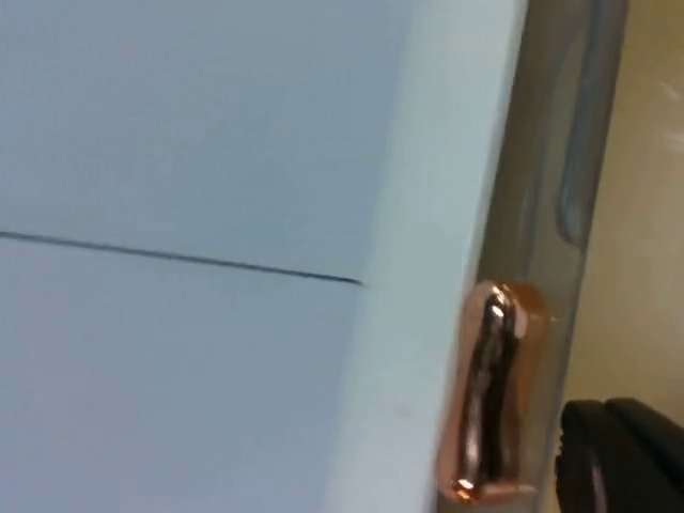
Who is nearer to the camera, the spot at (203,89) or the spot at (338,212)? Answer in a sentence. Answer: Pretty sure it's the spot at (203,89).
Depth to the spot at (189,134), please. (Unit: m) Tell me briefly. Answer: Roughly 0.369 m.
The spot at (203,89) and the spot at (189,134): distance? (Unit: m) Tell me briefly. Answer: Estimated: 0.026 m.
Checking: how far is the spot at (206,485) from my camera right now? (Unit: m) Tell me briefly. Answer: 0.421 m, roughly.
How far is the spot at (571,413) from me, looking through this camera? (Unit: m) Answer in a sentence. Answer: It's about 0.138 m away.
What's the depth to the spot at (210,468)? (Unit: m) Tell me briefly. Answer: Looks like 0.420 m.
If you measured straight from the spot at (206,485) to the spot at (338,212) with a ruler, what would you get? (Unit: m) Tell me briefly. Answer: Somewhere around 0.195 m.
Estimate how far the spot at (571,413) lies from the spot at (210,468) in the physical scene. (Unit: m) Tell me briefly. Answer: About 0.327 m apart.
